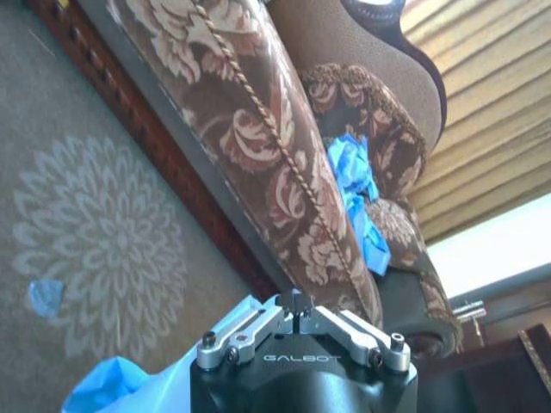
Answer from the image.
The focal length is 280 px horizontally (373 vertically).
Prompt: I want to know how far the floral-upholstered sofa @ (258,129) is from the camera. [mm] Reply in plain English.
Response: From the lens, the floral-upholstered sofa @ (258,129) is about 653 mm away.

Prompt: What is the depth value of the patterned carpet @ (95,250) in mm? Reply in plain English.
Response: The patterned carpet @ (95,250) lies at roughly 639 mm from the camera.

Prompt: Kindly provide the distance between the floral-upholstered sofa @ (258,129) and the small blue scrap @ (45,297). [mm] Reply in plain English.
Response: Measured in 3D, the distance from the floral-upholstered sofa @ (258,129) to the small blue scrap @ (45,297) is 496 mm.

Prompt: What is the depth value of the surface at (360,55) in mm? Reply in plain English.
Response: The distance between the lens and the surface at (360,55) is 1473 mm.

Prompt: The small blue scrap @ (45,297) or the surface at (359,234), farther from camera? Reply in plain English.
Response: Checking the small blue scrap @ (45,297) against the surface at (359,234), the farther from the camera turns out to be the surface at (359,234).

